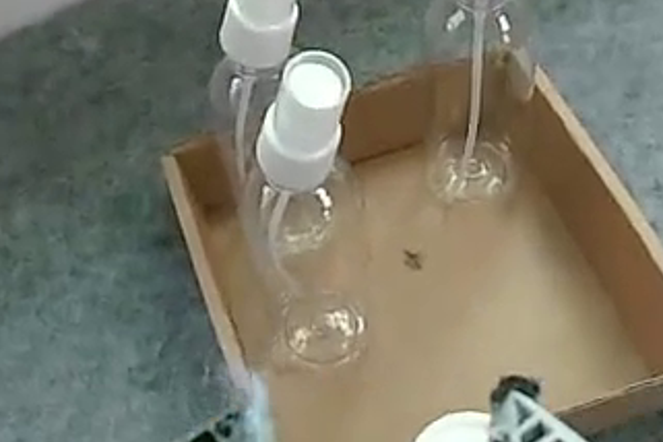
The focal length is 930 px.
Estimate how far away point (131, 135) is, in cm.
42.7
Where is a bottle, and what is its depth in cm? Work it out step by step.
Position in the image: (476, 25)
Edges: (427, 17), (527, 15)
Apparent size = √((527 − 427)² + (17 − 15)²) = 100 px
Real size ≈ 3.3 cm
Distance = focal length × real size / apparent size = 930 × 3.3 / 100 = 30.7 cm
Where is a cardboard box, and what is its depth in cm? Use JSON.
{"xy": [554, 283], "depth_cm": 36.1}
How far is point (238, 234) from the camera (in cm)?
38.6
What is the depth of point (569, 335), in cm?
34.9
